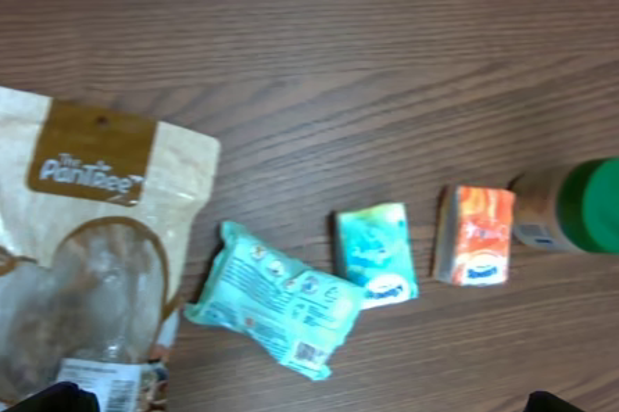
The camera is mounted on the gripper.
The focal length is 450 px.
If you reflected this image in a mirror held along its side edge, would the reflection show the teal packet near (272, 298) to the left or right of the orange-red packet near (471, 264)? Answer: right
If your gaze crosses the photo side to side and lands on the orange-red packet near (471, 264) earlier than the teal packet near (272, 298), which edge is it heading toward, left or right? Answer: left
